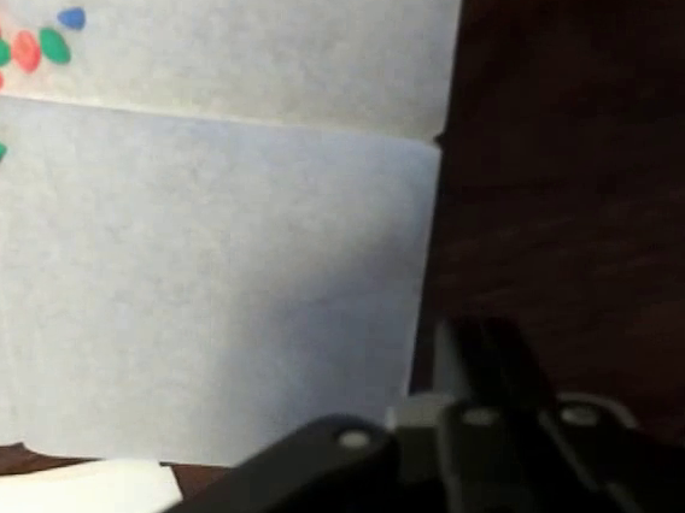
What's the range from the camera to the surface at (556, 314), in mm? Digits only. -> 236
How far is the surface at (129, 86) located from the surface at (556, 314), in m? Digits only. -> 0.125
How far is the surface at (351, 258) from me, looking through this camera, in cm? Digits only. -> 23.4
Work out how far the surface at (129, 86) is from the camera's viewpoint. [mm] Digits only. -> 217
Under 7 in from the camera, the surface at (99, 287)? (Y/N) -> N
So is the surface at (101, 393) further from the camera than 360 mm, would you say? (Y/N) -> N
